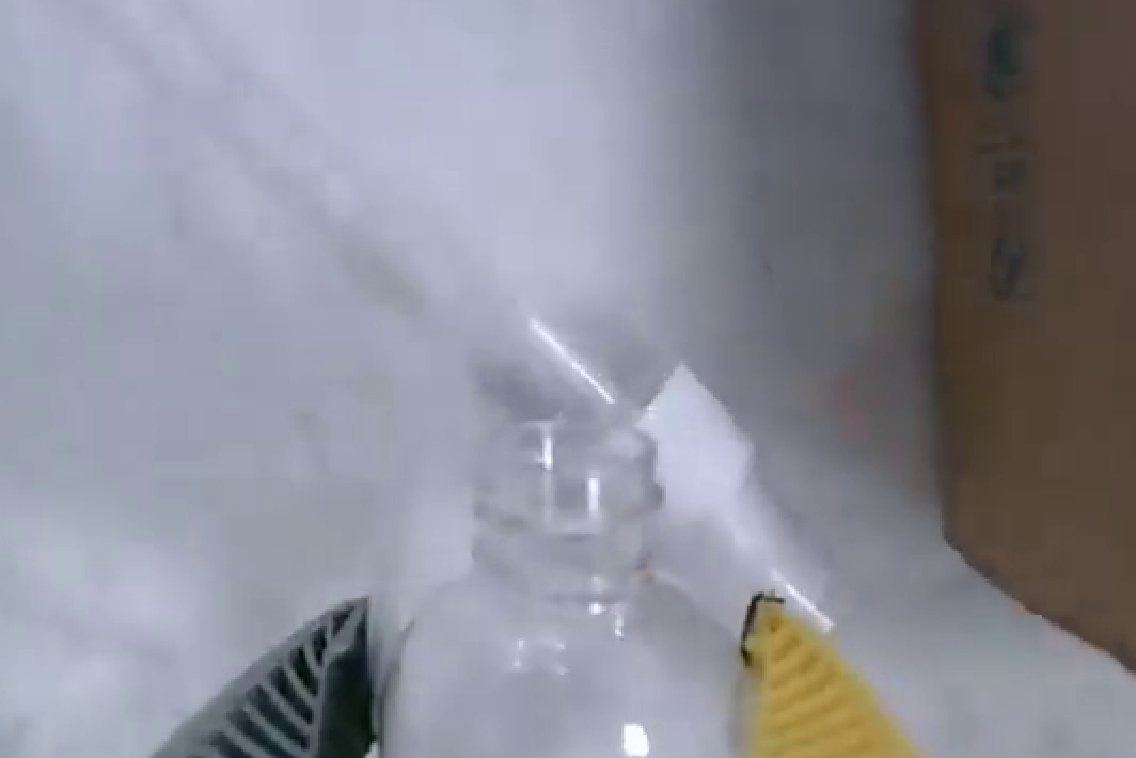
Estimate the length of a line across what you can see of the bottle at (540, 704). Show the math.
Actual size ~ 3.8 cm
Edges: (383, 704), (727, 704)
Apparent size = 727 - 383 = 344 px
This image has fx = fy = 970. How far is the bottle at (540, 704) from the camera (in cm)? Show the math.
Distance from the camera = focal length * actual size / apparent size = 970 * 3.8 / 344 = 10.7 cm
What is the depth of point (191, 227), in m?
0.129
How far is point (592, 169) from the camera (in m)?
0.126
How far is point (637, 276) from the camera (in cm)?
13.0
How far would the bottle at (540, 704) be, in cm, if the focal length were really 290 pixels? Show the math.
Distance from the camera = focal length * actual size / apparent size = 290 * 3.8 / 344 = 3.2 cm
